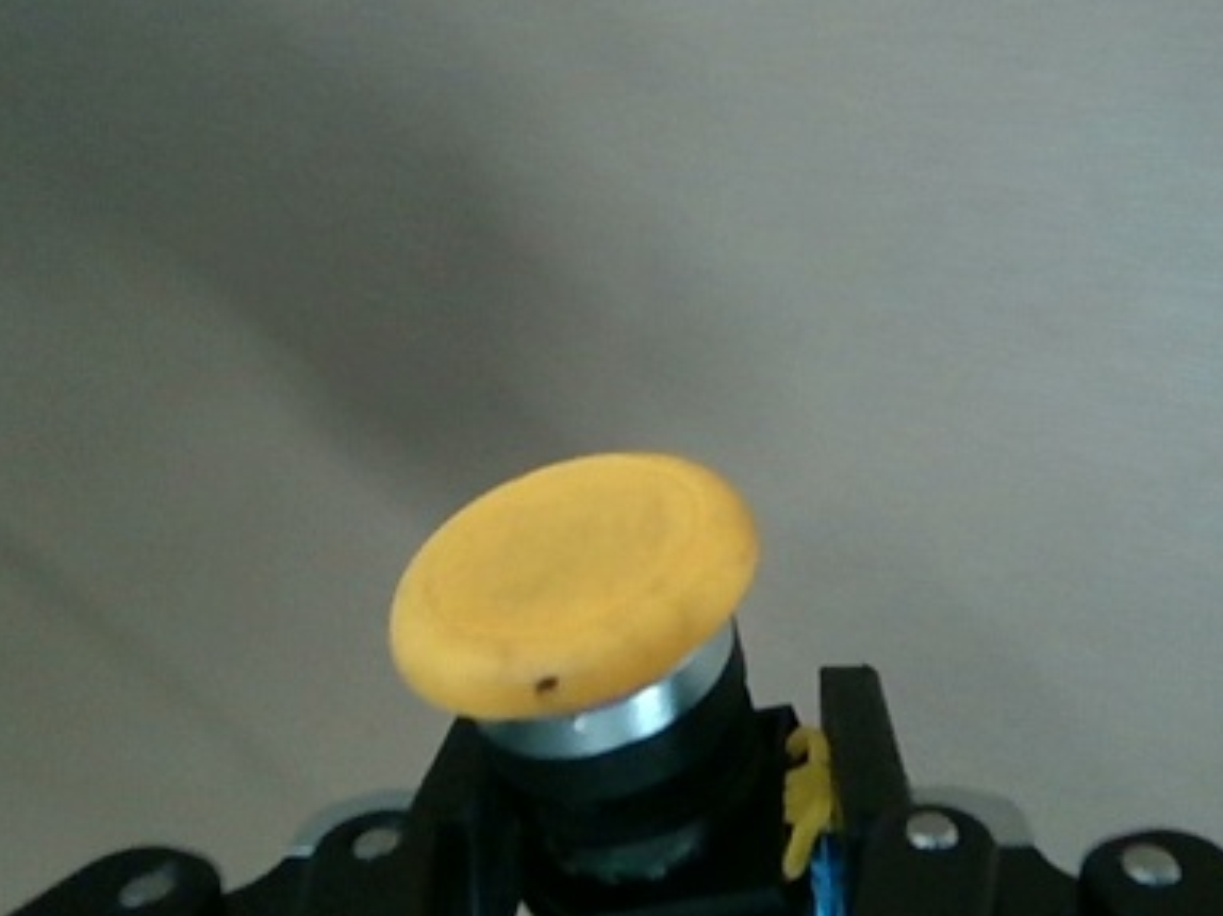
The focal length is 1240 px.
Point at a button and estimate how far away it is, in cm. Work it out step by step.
Location: (573, 582)
Edges: (389, 648), (753, 527)
Size in the image = √((753 - 389)² + (648 - 527)²) = 384 px
True size ≈ 3.9 cm
Distance from the camera = focal length · true size / size in the image = 1240 · 3.9 / 384 = 12.6 cm
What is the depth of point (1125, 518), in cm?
26.0
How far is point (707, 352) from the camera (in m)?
0.254
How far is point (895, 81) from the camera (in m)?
0.244
